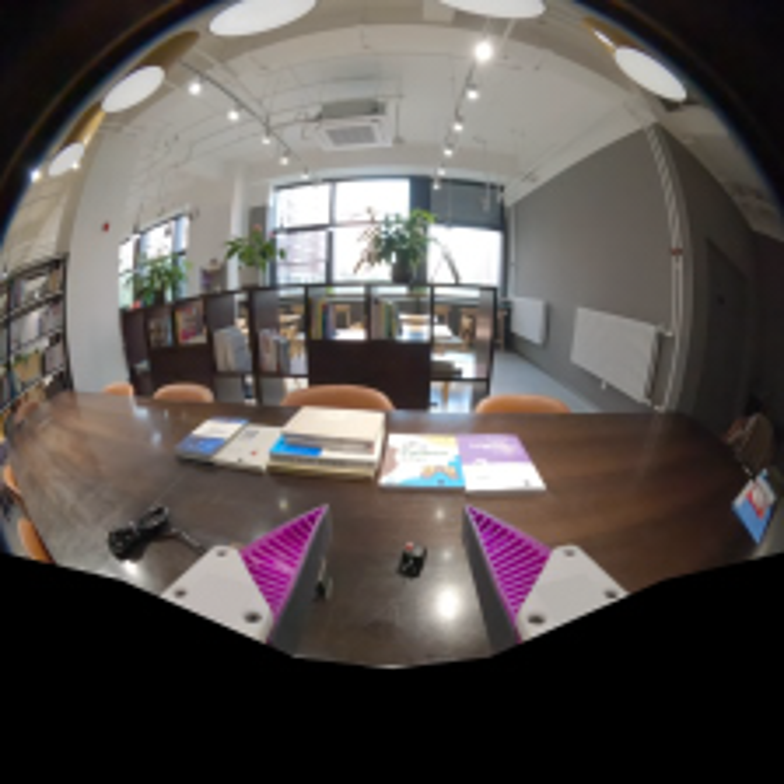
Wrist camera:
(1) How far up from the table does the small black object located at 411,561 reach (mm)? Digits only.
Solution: 39
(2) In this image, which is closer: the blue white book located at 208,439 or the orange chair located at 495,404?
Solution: blue white book
